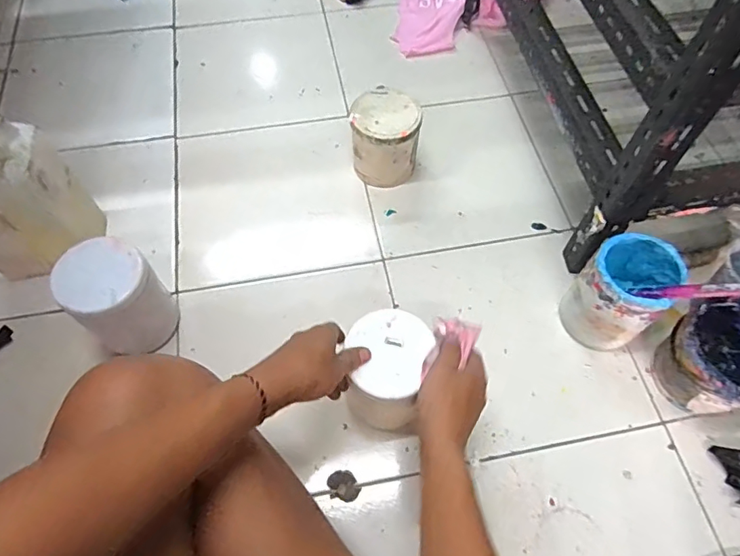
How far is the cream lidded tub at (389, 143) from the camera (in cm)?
78.3
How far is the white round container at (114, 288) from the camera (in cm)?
62.1
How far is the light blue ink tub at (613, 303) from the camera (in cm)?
64.2
